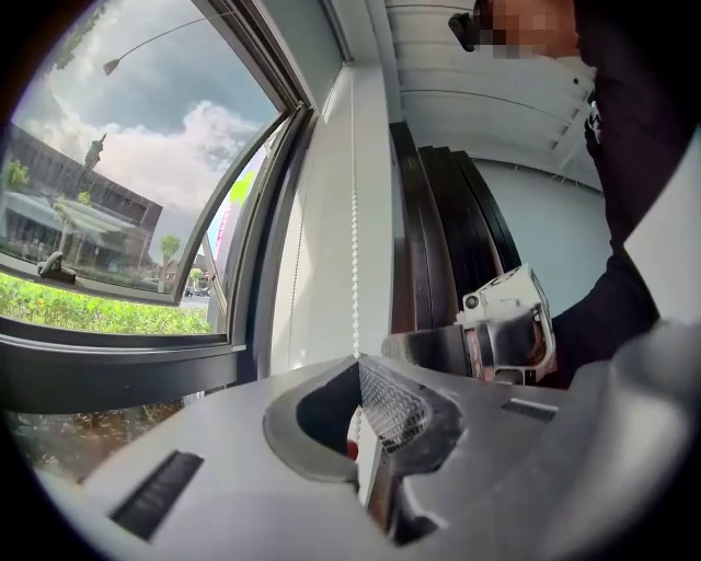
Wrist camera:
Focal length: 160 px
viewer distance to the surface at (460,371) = 14.1 centimeters
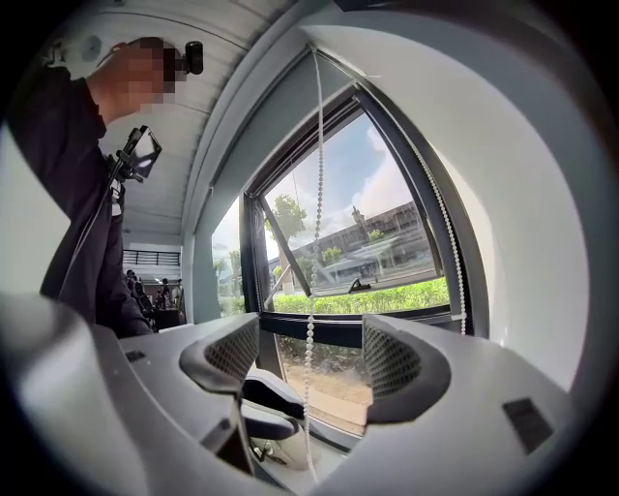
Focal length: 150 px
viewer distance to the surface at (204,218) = 181.5 centimeters
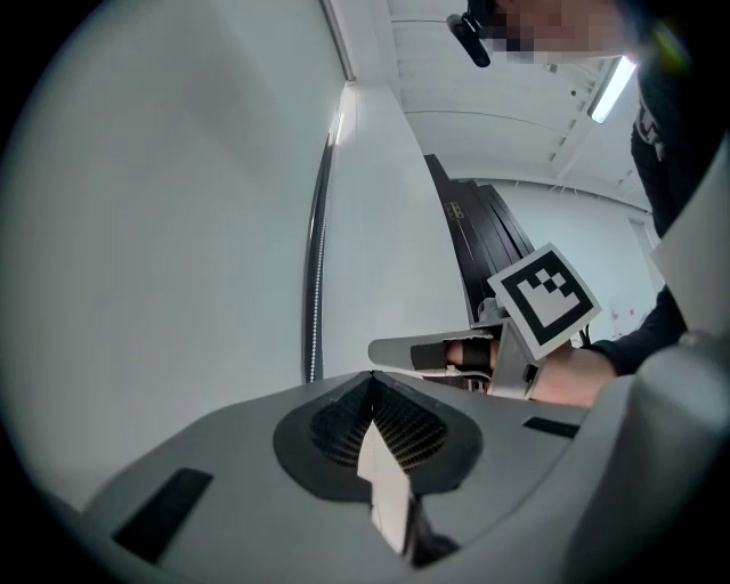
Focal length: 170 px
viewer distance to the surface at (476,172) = 135.4 centimeters
